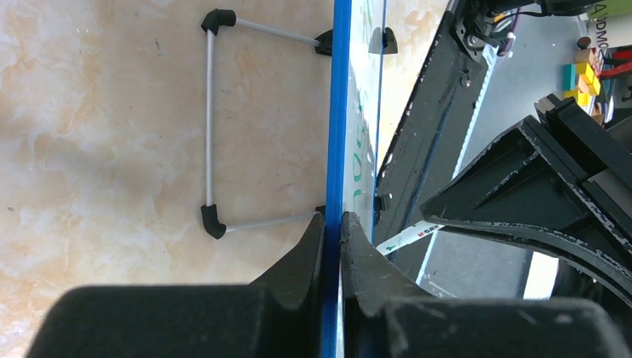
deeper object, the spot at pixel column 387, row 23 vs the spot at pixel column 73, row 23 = The spot at pixel column 387, row 23
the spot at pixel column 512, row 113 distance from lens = 57 cm
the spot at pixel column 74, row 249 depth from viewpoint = 22 cm
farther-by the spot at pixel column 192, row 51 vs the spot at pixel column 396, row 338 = 21 cm
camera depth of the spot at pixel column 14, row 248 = 20 cm
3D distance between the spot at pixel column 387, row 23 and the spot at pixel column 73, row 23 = 27 cm
